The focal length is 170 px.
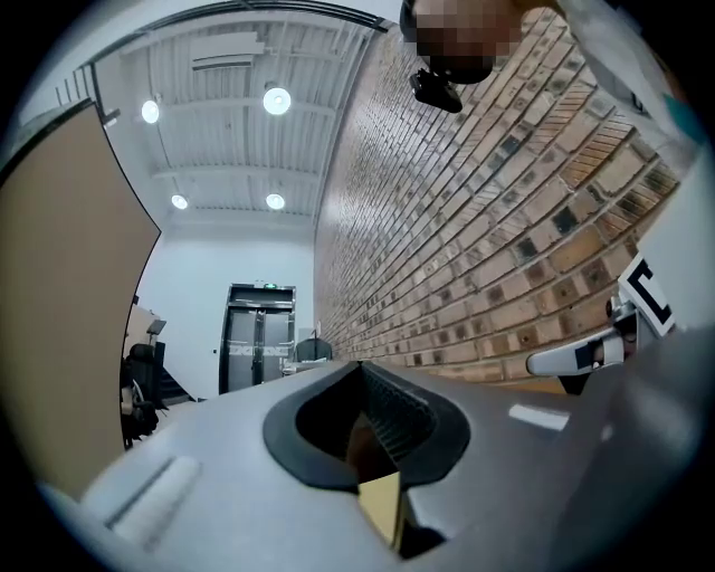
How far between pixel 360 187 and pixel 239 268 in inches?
173.12

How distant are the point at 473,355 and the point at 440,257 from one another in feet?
1.061

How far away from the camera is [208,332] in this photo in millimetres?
3239

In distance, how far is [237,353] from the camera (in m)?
3.443

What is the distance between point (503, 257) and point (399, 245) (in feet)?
1.589

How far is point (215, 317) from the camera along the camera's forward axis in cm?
344.2

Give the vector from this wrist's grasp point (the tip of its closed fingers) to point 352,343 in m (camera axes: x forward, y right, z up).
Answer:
(1.235, -0.054, -0.448)

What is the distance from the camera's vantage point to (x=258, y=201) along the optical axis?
4599 mm

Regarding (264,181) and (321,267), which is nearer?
(321,267)

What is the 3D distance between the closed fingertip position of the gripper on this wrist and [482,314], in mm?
418

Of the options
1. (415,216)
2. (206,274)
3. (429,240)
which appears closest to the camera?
(429,240)

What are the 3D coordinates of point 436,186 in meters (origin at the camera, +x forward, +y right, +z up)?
(0.543, 0.291, 0.362)

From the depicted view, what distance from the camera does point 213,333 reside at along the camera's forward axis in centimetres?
329.0

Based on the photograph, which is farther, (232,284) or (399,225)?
(232,284)

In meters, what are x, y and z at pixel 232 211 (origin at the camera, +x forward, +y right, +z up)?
(4.655, -4.205, 2.406)

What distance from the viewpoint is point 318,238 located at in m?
4.245

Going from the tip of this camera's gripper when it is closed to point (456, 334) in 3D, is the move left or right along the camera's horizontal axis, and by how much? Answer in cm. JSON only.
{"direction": "right", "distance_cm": 28.7}

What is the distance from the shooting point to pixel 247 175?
3704 millimetres

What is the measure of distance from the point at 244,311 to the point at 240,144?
13.962 feet

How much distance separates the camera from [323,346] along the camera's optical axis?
2.034 meters

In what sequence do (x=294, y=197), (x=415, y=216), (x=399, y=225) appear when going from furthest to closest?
(x=294, y=197) → (x=399, y=225) → (x=415, y=216)

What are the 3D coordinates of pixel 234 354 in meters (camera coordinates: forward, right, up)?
(3.399, -3.035, -1.760)

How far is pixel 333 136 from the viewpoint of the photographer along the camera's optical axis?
3015 millimetres

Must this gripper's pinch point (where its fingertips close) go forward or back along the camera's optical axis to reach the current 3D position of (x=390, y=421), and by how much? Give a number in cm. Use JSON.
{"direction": "back", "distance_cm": 3.4}

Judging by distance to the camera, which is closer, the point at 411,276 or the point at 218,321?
the point at 411,276

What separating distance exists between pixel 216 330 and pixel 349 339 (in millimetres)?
3974

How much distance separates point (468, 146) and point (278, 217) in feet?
19.794
